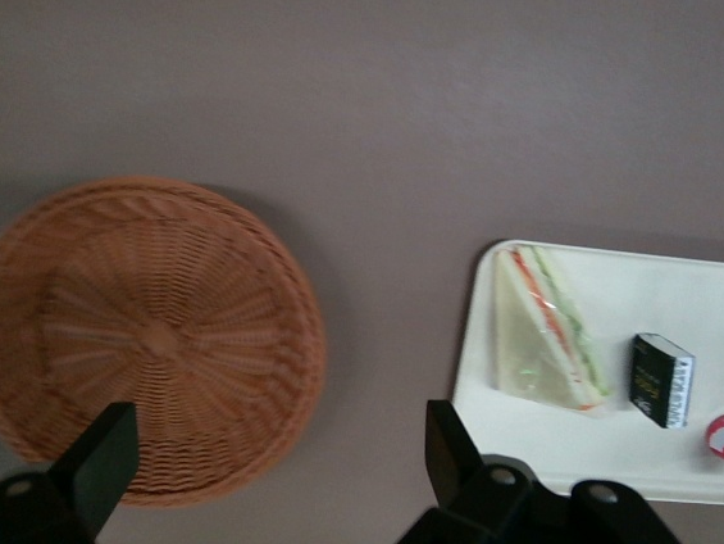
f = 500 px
| length estimate for the small black box (mm) | 81 |
